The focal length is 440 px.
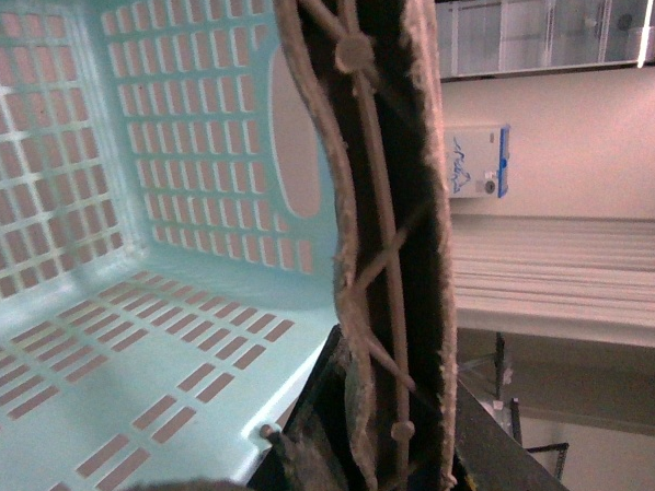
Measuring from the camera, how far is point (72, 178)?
1.008 feet

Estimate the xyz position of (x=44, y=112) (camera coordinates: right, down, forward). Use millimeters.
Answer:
(-185, -87, 284)

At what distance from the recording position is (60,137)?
295 millimetres

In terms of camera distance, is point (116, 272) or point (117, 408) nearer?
point (117, 408)

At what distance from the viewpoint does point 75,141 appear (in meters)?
0.304

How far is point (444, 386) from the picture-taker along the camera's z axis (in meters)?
0.073

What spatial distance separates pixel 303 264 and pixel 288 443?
239 mm

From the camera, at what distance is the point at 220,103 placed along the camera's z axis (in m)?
0.284

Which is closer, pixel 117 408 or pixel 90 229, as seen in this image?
pixel 117 408

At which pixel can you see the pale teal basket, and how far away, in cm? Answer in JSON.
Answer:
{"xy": [145, 142], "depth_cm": 32.3}

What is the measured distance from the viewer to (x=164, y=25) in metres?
0.279

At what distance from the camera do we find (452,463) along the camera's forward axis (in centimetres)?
6.5

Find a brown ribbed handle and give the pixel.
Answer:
(390, 197)

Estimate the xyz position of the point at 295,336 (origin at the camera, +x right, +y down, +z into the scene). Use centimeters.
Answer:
(-2.0, 5.6, 27.0)

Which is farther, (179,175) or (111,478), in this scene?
(179,175)

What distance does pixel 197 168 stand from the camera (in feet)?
1.027

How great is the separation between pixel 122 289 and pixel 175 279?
40 millimetres

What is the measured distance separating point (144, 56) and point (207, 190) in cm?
9.9

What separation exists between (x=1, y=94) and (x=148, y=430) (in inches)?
8.62
